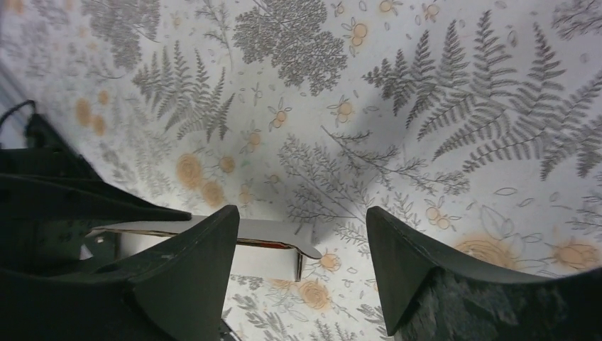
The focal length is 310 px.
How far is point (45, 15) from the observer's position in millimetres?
439

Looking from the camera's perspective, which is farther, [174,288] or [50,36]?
[50,36]

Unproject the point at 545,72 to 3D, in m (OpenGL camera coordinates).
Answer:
(0.150, 0.063, -0.188)

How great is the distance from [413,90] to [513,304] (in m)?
0.20

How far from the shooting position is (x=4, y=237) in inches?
6.52

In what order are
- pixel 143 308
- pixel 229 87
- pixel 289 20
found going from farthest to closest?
pixel 229 87 → pixel 289 20 → pixel 143 308

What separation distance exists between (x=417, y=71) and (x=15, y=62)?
0.62 m

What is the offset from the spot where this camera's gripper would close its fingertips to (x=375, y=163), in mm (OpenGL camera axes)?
(58, 27, -95)

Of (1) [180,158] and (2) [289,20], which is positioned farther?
(1) [180,158]

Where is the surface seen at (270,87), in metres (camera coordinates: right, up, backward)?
(-0.030, 0.079, -0.280)

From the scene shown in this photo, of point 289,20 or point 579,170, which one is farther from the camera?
point 289,20

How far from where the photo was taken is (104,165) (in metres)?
0.42

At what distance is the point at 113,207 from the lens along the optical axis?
0.20m

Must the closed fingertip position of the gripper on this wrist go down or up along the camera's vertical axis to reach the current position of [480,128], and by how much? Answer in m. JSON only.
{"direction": "up", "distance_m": 0.050}

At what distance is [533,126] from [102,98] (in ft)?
1.53

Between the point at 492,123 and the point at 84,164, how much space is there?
50.2 centimetres

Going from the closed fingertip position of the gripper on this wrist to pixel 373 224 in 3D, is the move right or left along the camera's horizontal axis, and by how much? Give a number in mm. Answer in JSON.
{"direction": "right", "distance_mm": 31}

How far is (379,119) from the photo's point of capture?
0.784 feet

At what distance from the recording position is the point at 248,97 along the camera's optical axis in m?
0.29

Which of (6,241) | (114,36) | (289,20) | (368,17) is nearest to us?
(6,241)

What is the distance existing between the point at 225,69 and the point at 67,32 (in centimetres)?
29.1

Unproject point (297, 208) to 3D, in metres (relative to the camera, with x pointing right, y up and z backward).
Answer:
(-0.006, -0.032, -0.284)

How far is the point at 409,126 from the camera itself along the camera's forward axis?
0.752 ft

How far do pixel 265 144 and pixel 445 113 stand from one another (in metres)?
0.16

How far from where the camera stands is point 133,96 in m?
0.37

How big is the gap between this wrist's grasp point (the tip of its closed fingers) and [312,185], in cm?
12.4

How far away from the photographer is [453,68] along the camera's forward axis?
0.21m
